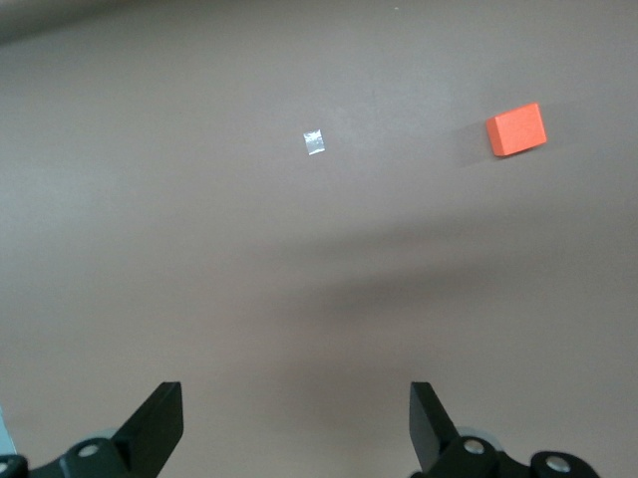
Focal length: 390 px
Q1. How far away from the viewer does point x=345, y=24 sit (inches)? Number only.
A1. 19.7

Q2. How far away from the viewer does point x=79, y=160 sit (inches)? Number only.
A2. 23.6

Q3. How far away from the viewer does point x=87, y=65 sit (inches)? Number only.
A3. 22.3

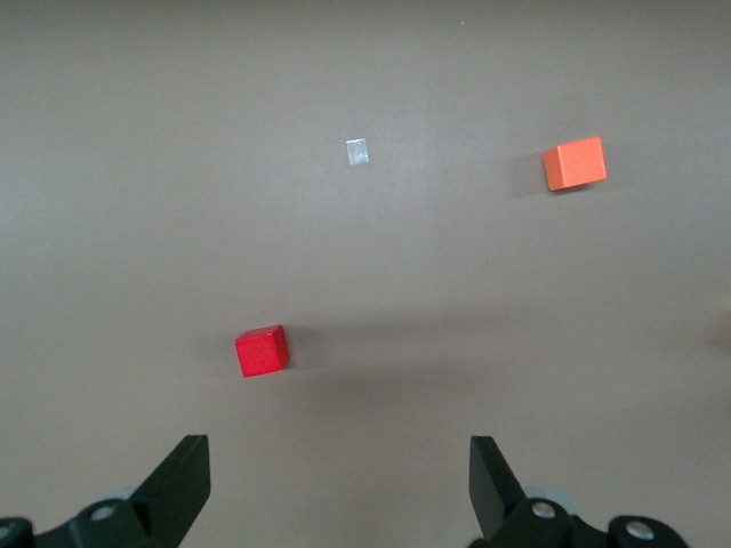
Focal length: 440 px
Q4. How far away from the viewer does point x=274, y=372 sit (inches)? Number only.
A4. 22.9

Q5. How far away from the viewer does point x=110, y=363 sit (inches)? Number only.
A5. 23.1

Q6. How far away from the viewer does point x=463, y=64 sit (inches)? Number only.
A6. 20.9

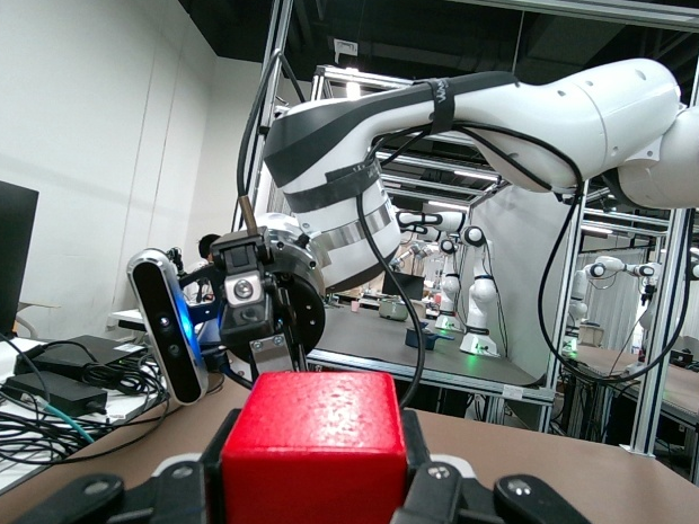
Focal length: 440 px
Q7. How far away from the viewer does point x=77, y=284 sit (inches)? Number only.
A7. 115.4

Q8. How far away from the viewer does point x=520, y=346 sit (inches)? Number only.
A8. 85.4

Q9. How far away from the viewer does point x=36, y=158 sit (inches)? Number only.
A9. 96.3

